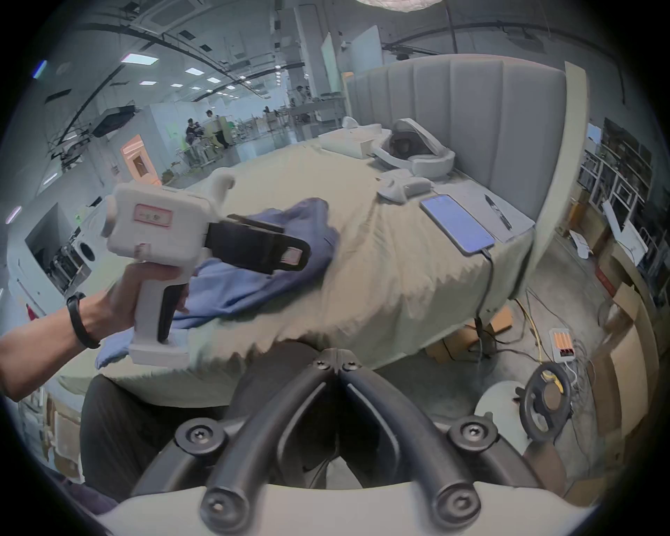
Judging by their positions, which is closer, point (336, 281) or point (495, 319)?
point (336, 281)

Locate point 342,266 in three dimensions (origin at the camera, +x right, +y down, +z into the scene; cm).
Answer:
(1.2, -0.3, 29.3)

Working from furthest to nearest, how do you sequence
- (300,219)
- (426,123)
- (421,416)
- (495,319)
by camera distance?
1. (495,319)
2. (426,123)
3. (300,219)
4. (421,416)

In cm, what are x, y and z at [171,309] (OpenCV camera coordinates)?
(-16.9, 4.2, 15.8)

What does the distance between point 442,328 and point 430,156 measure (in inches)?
15.79

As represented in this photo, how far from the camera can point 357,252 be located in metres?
0.309

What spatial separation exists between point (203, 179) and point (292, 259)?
1178mm

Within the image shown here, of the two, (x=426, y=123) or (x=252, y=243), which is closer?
(x=252, y=243)

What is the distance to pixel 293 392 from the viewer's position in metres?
0.067

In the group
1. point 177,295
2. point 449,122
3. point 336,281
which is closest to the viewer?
point 177,295

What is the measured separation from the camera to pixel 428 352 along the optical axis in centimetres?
60.6

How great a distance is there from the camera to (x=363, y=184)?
473 millimetres

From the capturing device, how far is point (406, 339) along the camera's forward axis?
0.896ft

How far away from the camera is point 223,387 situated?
241mm

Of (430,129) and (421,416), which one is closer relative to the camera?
(421,416)

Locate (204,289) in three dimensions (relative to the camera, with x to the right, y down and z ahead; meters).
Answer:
(-0.215, 0.034, 0.281)

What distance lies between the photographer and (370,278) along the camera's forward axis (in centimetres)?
26.9

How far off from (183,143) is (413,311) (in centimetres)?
742.5

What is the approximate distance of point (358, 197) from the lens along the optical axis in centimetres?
42.7

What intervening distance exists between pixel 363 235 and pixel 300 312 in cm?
17.0

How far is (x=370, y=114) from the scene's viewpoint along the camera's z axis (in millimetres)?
757

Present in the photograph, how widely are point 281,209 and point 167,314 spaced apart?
13.91 inches

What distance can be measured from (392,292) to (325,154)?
67.2 cm
